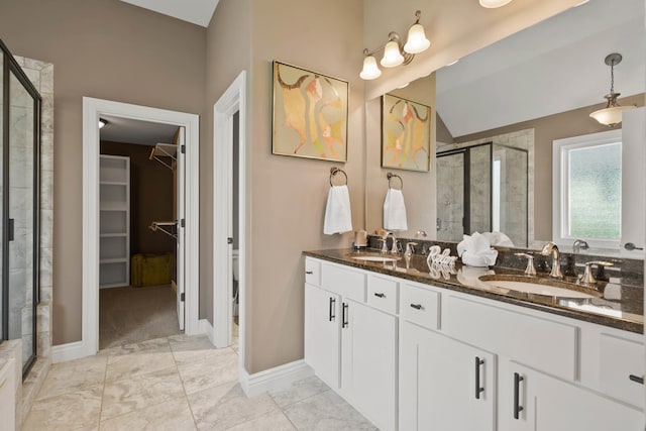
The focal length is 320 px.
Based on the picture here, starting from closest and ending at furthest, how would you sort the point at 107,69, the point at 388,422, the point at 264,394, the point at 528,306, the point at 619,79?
1. the point at 528,306
2. the point at 619,79
3. the point at 388,422
4. the point at 264,394
5. the point at 107,69

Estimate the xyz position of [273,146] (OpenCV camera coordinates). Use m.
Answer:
(-0.32, -0.44, 2.03)

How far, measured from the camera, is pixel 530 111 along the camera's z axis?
1532 mm

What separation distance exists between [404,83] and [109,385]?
2.79 m

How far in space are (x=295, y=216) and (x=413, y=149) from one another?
0.93 metres

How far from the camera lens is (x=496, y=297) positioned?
105 centimetres

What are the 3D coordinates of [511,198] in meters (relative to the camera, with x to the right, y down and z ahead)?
(0.94, -0.09, 1.60)

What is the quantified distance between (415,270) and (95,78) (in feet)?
9.36

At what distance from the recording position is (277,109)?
205cm

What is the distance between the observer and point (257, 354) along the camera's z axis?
203 centimetres

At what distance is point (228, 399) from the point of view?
197 centimetres

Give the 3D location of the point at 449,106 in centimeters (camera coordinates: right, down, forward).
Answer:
(76, -66, 194)

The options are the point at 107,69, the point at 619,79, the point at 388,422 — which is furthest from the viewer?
the point at 107,69

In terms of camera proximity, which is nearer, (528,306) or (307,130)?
(528,306)

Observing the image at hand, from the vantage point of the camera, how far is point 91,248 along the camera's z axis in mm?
2555

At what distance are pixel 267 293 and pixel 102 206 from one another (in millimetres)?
4083

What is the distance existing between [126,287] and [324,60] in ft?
14.7

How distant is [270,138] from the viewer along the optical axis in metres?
2.04

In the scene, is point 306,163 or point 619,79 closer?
point 619,79

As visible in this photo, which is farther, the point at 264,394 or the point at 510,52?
the point at 264,394

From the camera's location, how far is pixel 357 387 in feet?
5.57

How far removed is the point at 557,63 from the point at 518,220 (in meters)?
0.73

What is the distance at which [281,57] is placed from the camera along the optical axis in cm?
209
